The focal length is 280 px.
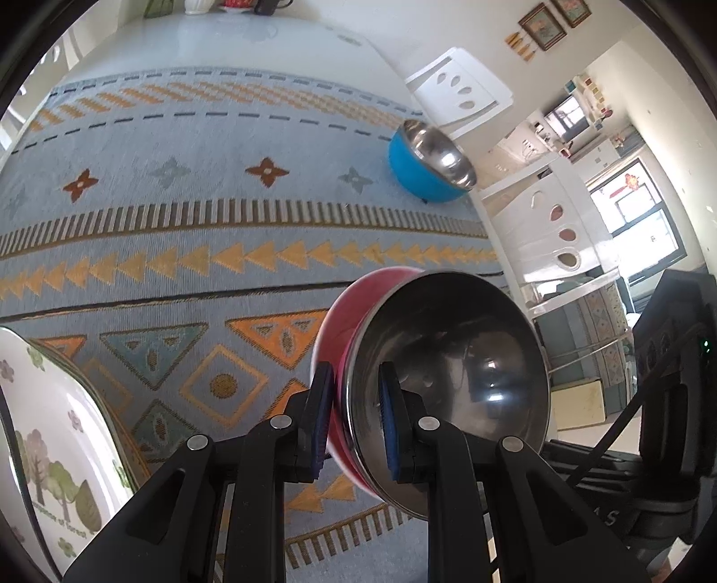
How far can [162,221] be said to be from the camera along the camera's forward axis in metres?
0.176

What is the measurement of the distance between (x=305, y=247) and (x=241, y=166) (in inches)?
4.27

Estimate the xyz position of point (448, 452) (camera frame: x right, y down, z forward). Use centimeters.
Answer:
(2.5, 4.1, 6.3)

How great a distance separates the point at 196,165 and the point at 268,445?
0.250 metres

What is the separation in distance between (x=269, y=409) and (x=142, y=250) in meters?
0.153

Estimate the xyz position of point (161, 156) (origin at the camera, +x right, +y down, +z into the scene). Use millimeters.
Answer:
(-188, -138, 190)

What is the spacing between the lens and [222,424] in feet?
0.499

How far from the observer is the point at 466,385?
0.160 meters

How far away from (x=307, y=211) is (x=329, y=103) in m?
0.228

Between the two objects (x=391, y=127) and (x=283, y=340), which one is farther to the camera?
(x=391, y=127)

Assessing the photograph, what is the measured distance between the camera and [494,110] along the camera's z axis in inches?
22.37

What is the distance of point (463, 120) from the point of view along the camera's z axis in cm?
64.0

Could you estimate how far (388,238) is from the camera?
10.92 inches

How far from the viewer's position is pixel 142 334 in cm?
14.5

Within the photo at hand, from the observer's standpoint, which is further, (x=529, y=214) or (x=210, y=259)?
(x=529, y=214)

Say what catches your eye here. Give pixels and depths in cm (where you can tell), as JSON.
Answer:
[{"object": "pink bowl", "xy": [447, 358], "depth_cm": 16.7}, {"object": "patterned mat", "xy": [179, 224], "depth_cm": 18.3}, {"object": "blue bowl", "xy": [426, 166], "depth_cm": 26.0}, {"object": "white plate", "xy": [53, 448]}]

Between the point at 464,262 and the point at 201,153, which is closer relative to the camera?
the point at 201,153

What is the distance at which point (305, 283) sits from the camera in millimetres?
217
